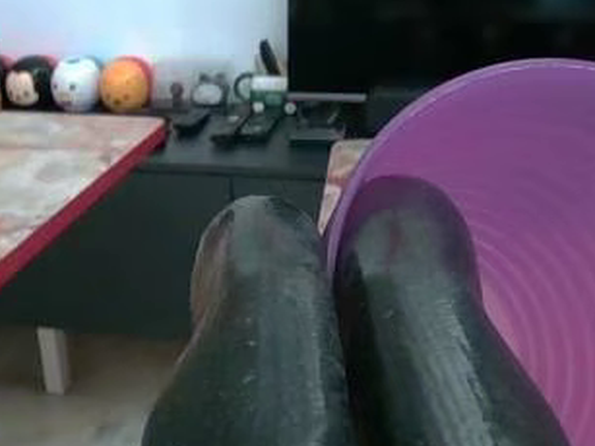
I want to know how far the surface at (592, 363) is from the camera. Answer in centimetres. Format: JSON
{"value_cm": 13.8}
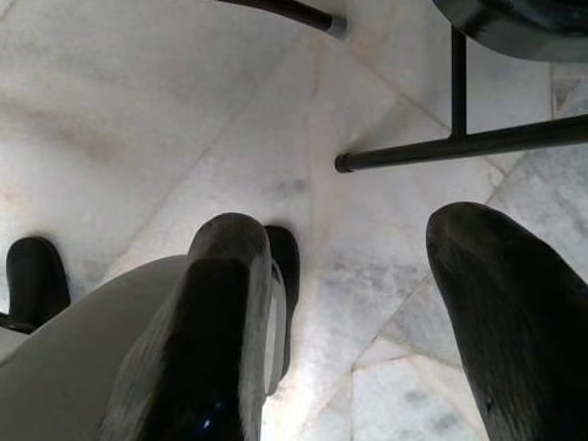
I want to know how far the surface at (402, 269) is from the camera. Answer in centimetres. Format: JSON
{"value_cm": 63.4}
